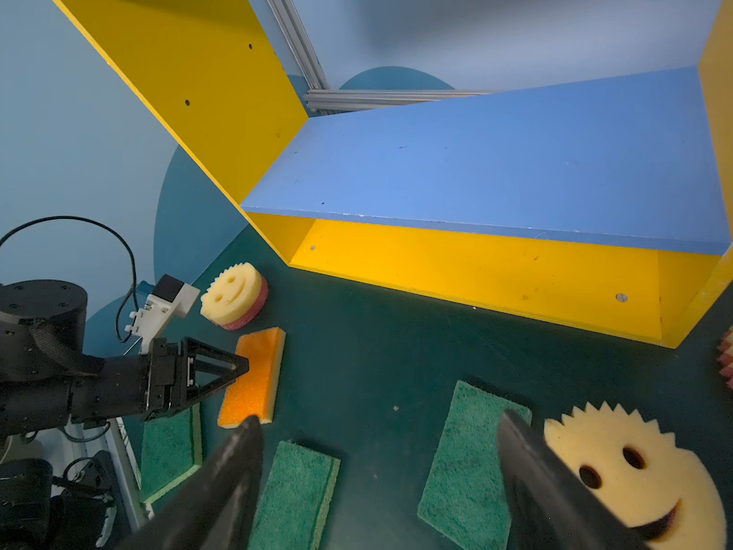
Question: What is the distance between the camera and the spot at (682, 29)?
Answer: 30.8 cm

Question: What depth does the camera see the spot at (651, 328) at?
Answer: 28.9 cm

Question: Of the spot at (462, 358) and the spot at (126, 281), which one is farther from the camera?
Answer: the spot at (126, 281)

Question: Quick one: the spot at (207, 190) nearer the lens than the spot at (544, 229)? Write 1 for yes and 0 for no.
Answer: 0

Question: Where along the depth axis is the spot at (303, 181), counting from the camera?
Answer: 41.2 cm

Question: The spot at (544, 229) from the spot at (303, 181), distance?
Answer: 29.8 cm

